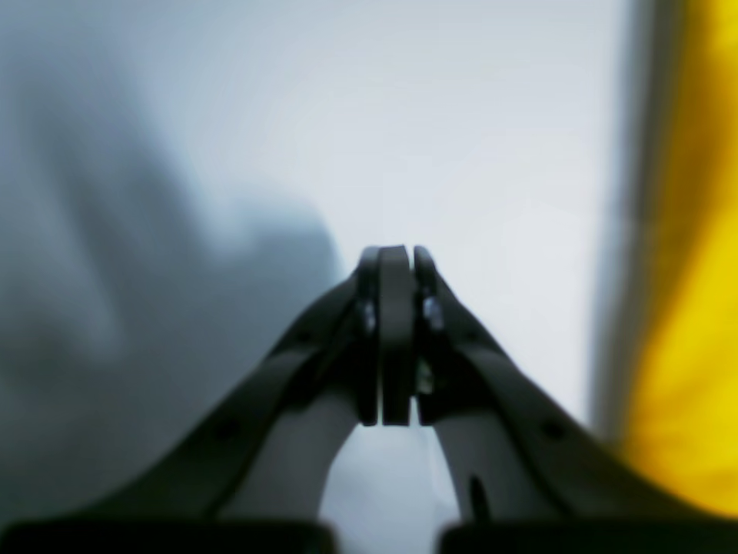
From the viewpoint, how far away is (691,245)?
0.137 metres

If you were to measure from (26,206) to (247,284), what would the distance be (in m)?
0.128

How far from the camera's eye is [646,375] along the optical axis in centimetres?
13.9

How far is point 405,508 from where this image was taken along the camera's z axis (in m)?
0.161

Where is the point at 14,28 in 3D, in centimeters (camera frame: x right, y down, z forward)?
(-18.4, -13.0, 22.5)

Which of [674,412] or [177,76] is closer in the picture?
[674,412]

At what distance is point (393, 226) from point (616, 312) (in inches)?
3.45

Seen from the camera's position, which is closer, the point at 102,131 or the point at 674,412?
the point at 674,412

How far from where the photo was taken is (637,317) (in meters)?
0.142

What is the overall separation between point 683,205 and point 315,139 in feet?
0.463

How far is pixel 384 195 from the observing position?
168 millimetres

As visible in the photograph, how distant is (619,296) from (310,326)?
11.6cm

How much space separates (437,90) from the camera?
165 millimetres

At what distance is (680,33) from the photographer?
0.143 metres

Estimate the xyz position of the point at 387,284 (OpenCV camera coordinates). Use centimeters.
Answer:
(0.4, 0.2, 9.6)

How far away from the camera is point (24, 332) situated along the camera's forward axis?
212 mm

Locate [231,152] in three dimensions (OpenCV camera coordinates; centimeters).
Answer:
(-6.0, -5.5, 18.8)

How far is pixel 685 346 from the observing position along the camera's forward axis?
13.5 cm

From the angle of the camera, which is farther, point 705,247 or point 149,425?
point 149,425

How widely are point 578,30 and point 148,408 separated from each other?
237mm

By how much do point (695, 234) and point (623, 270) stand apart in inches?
1.01
